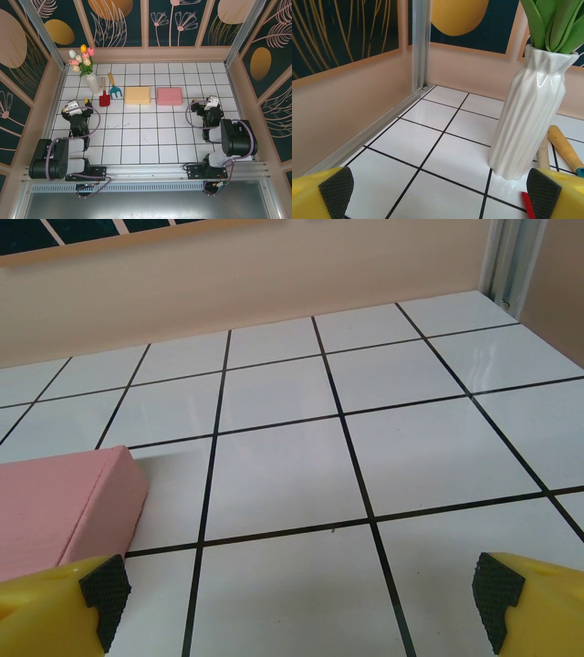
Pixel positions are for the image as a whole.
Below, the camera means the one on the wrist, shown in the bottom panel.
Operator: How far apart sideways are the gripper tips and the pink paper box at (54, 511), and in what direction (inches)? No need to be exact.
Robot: left by 5in
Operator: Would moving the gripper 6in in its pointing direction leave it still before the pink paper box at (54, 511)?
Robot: no
